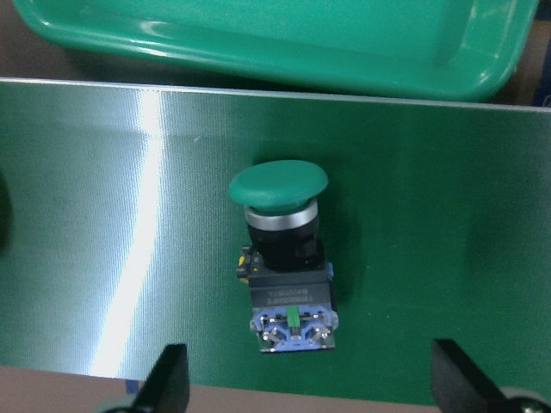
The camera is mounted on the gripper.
Find the gripper displacement, left-right and up-down in the camera view, that aligns it with the green-capped button at column 278, row 187. (in metres) Answer in JSON. Count right and up as positive.
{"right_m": -0.011, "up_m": 0.066}
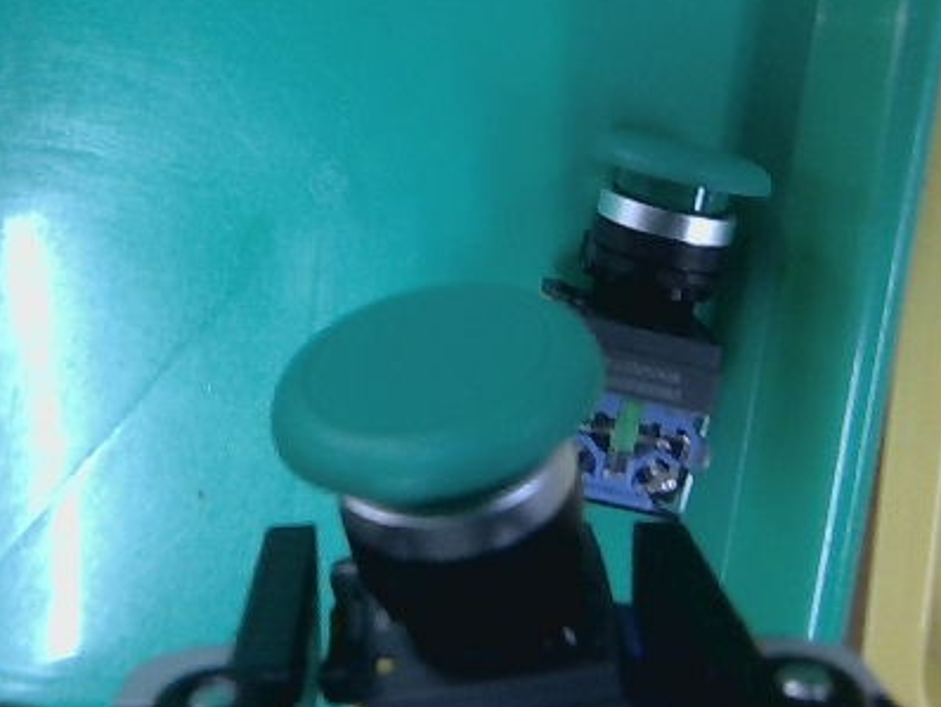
Find the gripper displacement, left-right and up-down in the camera view, that aligns it with the green-capped button at column 438, row 393. (in metres) Answer in JSON. Positive means right and up.
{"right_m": -0.007, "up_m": 0.039}
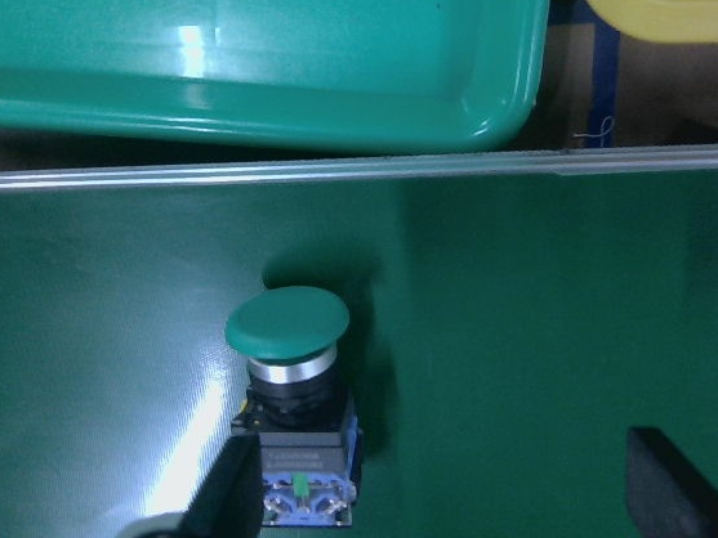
Find the gripper displacement, left-right and up-down in the camera view, that aligns it with the green-capped button at column 288, row 322. (in metres) Answer in JSON. Positive means right and up.
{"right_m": -0.045, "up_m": 0.026}
